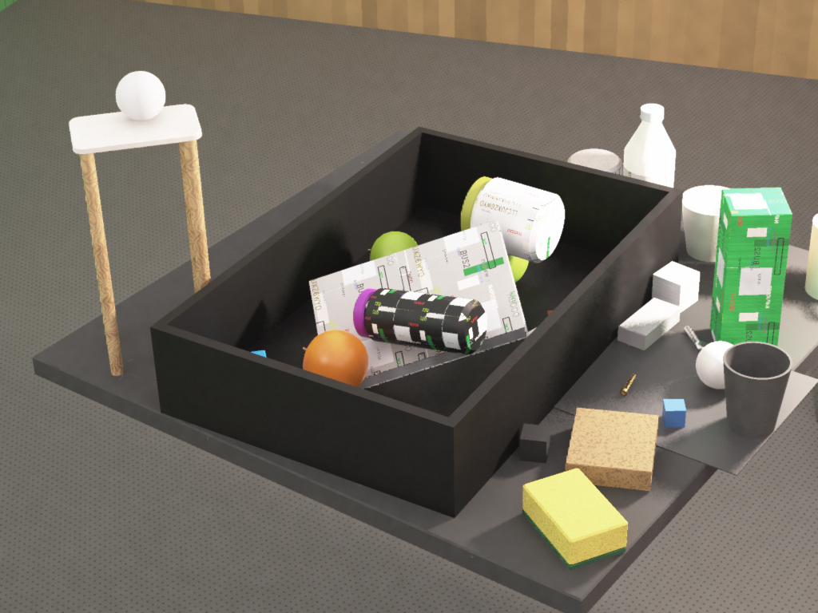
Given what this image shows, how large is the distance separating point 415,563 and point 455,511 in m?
1.278

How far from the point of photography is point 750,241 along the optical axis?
6.357ft

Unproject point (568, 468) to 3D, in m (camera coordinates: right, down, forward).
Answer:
(0.174, 0.178, 1.808)

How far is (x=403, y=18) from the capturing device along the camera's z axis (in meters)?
5.152

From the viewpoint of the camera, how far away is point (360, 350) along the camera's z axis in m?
1.895

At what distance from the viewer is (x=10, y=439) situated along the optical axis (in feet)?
11.090

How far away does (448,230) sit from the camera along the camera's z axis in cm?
230.6

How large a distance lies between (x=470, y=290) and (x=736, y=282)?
318 millimetres

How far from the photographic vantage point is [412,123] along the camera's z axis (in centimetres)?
460.9

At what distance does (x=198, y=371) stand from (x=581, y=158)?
0.660m

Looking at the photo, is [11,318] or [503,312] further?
[11,318]

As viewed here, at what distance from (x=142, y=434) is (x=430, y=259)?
1522 mm

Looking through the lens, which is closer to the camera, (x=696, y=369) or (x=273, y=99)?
(x=696, y=369)

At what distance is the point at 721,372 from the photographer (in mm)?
1930

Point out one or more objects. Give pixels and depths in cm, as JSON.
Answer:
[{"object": "jar", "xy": [420, 320], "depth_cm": 187.9}]

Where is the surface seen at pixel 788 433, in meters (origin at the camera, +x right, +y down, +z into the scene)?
(0.765, 0.257, 3.334)

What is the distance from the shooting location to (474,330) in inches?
73.79

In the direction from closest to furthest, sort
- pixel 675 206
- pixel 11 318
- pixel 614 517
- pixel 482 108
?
pixel 614 517 < pixel 675 206 < pixel 11 318 < pixel 482 108
